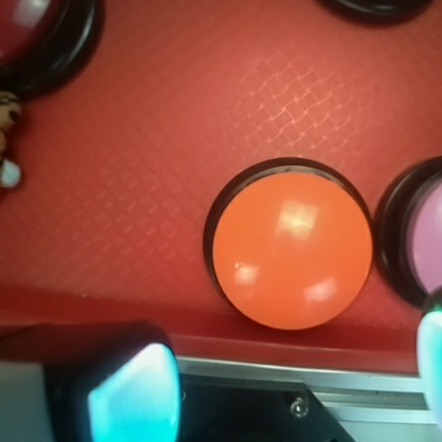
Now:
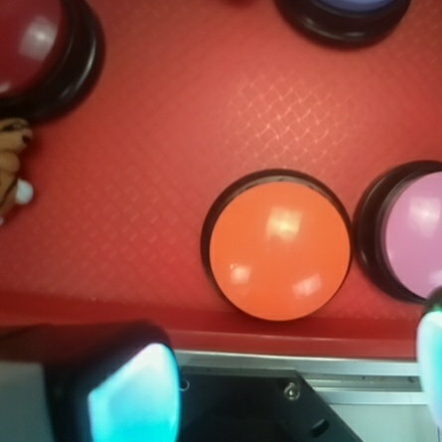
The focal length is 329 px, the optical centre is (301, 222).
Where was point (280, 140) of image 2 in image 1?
[296, 126]
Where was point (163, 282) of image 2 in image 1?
[160, 279]
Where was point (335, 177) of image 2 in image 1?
[356, 169]
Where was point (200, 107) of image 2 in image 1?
[207, 85]
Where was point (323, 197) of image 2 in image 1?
[343, 190]
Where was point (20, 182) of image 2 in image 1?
[6, 163]
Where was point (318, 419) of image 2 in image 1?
[326, 437]
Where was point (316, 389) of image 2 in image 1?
[325, 404]
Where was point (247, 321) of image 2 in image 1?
[252, 327]
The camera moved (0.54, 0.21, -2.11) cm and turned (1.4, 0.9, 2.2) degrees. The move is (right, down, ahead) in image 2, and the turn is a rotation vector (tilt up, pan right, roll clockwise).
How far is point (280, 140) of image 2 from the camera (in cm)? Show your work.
Same point in image 1: (296, 126)
Lens distortion: small
Without the rotation = (296, 126) rotated by (-1.4, -0.9, -2.2) degrees = (287, 135)
Parallax in x = 287 − 280 = 7 px, too small to triangulate
Estimated depth ≈ 19.8 cm
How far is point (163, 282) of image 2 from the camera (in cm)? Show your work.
Same point in image 1: (160, 279)
Lens distortion: small
Without the rotation = (160, 279) rotated by (-1.4, -0.9, -2.2) degrees = (156, 293)
Parallax in y = 293 − 282 = 11 px
Pixels from centre = 293 − 222 = 71 px
Depth = (focal length × move down − pixels from centre × move ahead) / parallax = (329 × 0.21 − 71 × (-2.11)) / 11 = (69.09 − (-149.81)) / 11 = 218.9 / 11 = 19.9 cm
